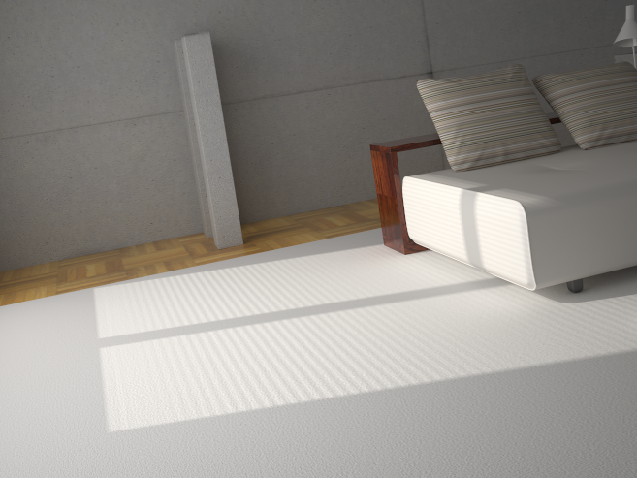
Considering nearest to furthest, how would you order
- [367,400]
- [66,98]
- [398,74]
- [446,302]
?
[367,400] → [446,302] → [66,98] → [398,74]

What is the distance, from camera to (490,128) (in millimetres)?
5359

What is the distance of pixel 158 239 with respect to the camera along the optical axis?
299 inches

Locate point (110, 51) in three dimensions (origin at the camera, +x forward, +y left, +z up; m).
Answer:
(7.22, 1.77, 1.59)

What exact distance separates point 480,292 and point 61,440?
7.24 feet

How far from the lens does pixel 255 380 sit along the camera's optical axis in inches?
149

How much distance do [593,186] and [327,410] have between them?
1818 millimetres

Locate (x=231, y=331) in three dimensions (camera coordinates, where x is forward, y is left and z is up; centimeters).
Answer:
(457, 45, -48)

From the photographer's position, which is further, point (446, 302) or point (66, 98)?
point (66, 98)

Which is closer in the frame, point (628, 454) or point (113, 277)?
point (628, 454)

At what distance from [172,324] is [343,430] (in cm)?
195

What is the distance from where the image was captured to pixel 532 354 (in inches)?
141

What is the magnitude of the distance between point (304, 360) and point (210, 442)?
0.81 metres

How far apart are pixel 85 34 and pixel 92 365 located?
373cm

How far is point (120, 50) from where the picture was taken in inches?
285

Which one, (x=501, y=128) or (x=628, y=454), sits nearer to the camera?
(x=628, y=454)

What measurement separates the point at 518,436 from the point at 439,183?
2307mm

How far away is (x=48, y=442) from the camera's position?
3473 millimetres

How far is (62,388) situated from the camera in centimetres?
409

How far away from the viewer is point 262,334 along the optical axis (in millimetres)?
4414

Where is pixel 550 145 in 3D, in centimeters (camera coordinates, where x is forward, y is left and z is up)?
(545, -149, 60)

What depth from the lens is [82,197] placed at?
735 cm

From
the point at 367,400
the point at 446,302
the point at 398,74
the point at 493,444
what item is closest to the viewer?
the point at 493,444
